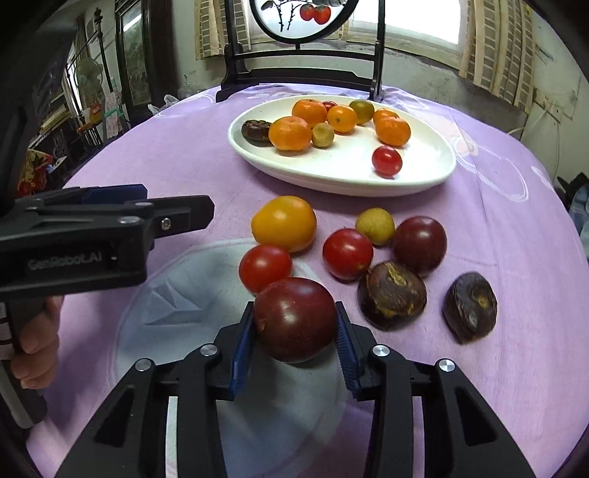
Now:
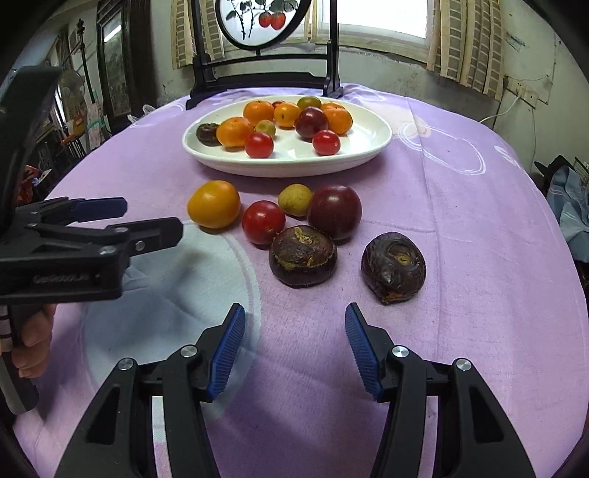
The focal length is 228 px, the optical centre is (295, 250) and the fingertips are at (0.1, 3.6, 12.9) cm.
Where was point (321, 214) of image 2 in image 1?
[409, 249]
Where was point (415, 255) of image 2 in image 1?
[491, 297]
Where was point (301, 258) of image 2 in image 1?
[404, 306]
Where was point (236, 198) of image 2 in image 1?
[312, 220]
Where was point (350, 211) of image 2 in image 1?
[439, 248]
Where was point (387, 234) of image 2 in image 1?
[468, 274]
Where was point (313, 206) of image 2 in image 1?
[400, 239]
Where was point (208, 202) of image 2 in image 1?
[280, 223]
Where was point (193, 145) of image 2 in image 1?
[241, 143]
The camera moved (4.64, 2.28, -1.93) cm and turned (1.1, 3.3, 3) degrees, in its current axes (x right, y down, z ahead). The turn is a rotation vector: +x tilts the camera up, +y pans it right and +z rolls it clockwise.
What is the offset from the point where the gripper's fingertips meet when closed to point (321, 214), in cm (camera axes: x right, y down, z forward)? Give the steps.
Match in image 1: (409, 249)
Lens distortion: too large to triangulate
Estimated depth ~ 14.4 cm
Right of the camera = (x - centre x) * depth / focal length = (321 - 295) * 14.4 / 228 = 1.6 cm
Down from the camera = (y - centre y) * depth / focal length = (214 - 250) * 14.4 / 228 = -2.3 cm
Offset = (right, down, depth) - fingertips = (1.6, -2.3, 14.4) - (0.1, 3.6, 12.9) = (1.5, -5.9, 1.5) cm
Between the fingers? no
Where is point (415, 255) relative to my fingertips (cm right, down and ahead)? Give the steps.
Match in image 1: (491, 297)
Lens distortion: too large to triangulate
Estimated depth ~ 12.9 cm
Right of the camera ~ 7.5 cm
Down from the camera ~ 0.3 cm
Offset = (right, down, depth) - fingertips = (7.5, 0.3, 12.9) - (0.1, 3.6, 12.9) = (7.4, -3.3, 0.0) cm
Between the fingers? no
